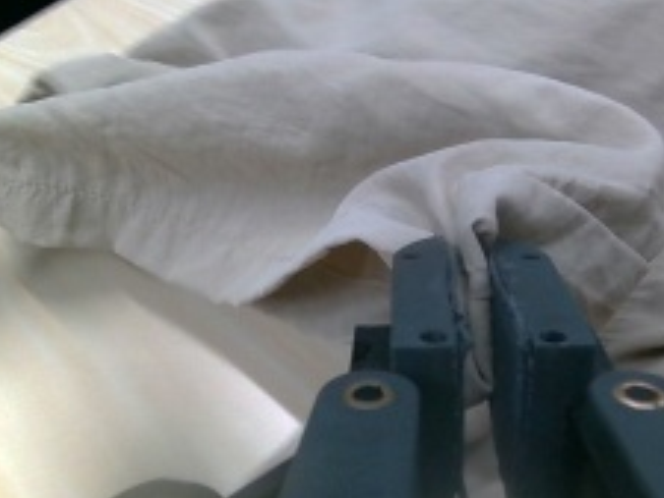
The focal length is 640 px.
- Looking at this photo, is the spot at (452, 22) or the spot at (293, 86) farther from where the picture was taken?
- the spot at (452, 22)
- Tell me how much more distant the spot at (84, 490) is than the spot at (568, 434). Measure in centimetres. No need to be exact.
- 13 cm
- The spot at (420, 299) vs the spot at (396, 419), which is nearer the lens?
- the spot at (396, 419)
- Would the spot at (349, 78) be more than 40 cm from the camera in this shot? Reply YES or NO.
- NO
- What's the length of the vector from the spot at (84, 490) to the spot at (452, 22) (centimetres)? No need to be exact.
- 21 cm
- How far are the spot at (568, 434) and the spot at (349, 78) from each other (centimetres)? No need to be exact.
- 13 cm
